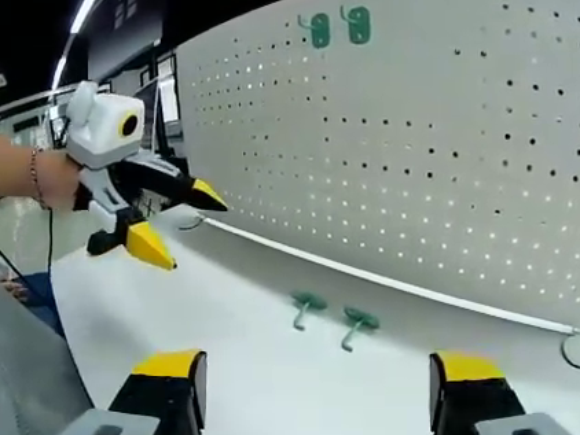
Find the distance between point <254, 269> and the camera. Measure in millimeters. 421
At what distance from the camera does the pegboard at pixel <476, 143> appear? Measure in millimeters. 230
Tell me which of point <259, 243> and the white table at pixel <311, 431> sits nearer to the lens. white table at pixel <311, 431>
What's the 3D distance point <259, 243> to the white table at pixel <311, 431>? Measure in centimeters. 34.1
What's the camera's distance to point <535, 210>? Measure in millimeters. 208
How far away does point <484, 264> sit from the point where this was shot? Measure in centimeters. 26.2
